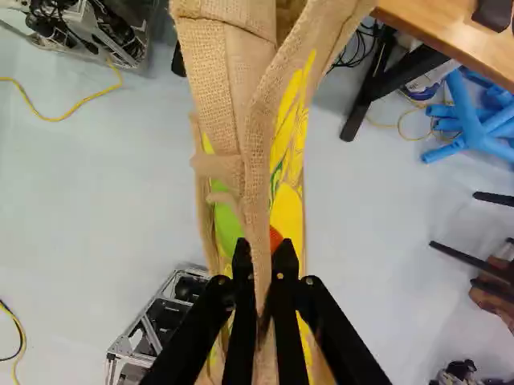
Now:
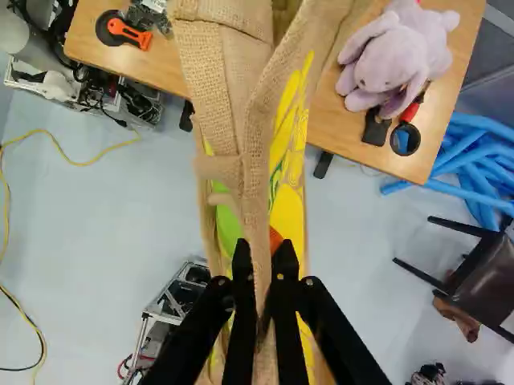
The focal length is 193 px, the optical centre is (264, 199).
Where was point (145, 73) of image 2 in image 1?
out of view
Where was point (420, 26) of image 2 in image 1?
out of view
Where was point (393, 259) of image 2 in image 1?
[430, 243]
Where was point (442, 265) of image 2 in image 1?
[485, 249]
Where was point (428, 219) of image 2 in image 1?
[474, 195]
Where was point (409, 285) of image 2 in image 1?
[446, 274]
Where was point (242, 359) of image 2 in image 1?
on the gripper
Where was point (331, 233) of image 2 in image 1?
[358, 209]
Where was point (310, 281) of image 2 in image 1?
on the gripper
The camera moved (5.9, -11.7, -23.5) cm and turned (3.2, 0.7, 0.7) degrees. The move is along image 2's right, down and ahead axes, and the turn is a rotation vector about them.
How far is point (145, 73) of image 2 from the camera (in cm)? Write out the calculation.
Match in image 1: out of view, so can't triangulate
Estimated depth ~ 48.9 cm
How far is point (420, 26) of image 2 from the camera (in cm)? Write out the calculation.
Match in image 1: out of view, so can't triangulate
Estimated depth ~ 39.7 cm
